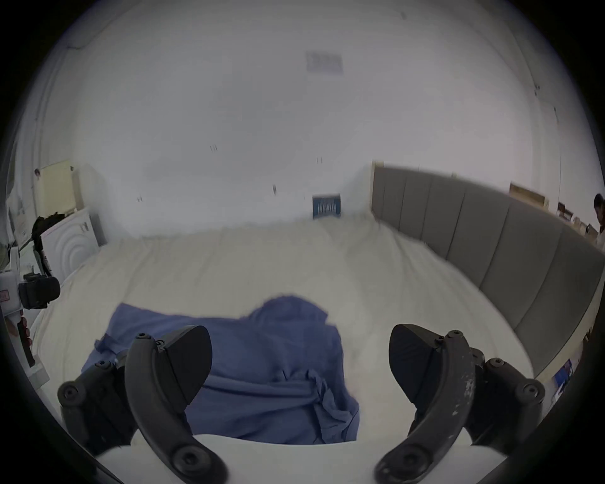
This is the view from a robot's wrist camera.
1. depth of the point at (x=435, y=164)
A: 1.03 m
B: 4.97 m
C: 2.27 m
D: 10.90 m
A
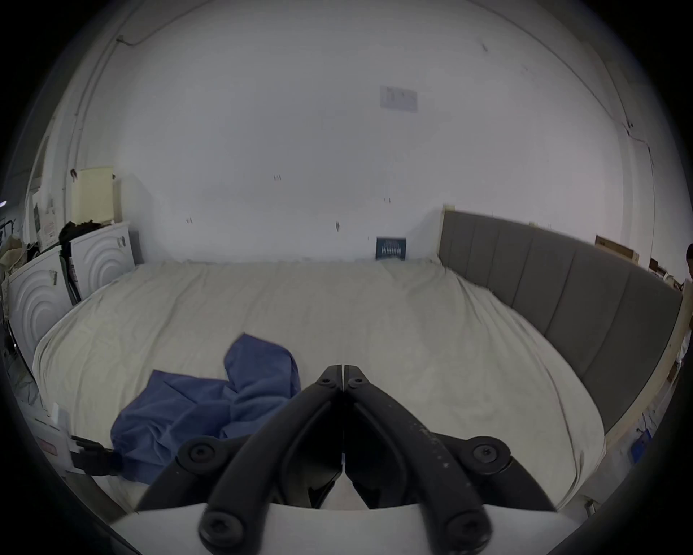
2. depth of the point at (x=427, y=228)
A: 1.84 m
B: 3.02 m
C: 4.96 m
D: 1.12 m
D
